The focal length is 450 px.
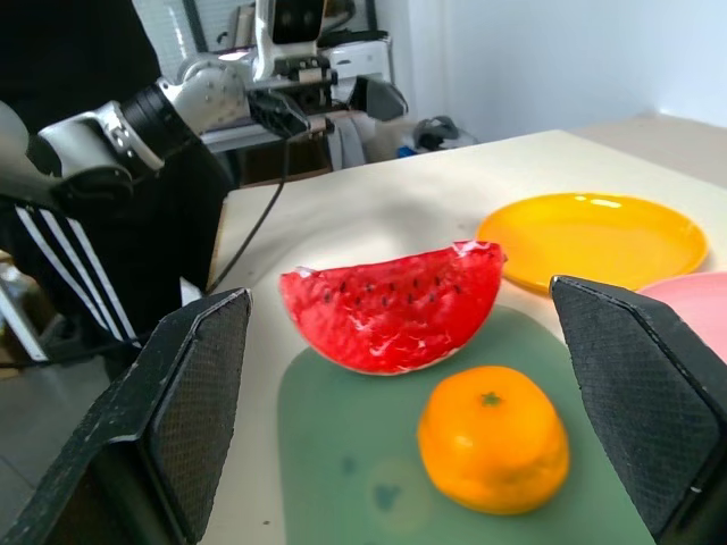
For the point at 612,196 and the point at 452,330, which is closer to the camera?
the point at 452,330

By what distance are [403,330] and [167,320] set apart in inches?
9.61

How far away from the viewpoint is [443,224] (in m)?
0.54

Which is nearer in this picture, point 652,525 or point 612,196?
point 652,525

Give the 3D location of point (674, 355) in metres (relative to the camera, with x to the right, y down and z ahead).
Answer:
(0.046, 0.012, 0.064)

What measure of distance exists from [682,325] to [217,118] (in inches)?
15.25

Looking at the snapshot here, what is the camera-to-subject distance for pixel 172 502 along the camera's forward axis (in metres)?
0.06

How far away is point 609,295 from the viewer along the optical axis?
0.08 meters

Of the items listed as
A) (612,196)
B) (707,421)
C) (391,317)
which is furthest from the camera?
(612,196)

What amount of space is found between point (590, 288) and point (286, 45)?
0.32 m

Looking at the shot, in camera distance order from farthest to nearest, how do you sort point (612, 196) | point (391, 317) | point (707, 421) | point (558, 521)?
point (612, 196) > point (391, 317) > point (558, 521) > point (707, 421)

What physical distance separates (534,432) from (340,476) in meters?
0.11

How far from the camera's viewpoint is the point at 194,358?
0.07m

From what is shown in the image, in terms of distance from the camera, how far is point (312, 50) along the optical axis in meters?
0.35

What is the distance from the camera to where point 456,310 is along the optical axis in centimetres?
31.0

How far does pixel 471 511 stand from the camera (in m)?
0.23

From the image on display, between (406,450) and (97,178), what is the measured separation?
31.8 centimetres

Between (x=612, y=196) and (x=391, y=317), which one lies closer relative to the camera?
(x=391, y=317)

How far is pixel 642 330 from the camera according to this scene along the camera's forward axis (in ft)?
0.23

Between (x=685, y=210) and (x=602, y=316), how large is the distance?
52.1 centimetres

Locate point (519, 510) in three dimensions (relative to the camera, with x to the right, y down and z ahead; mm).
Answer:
(77, 113, 211)

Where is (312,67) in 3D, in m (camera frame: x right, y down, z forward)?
(-0.035, -0.160, 0.348)

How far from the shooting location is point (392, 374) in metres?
0.34
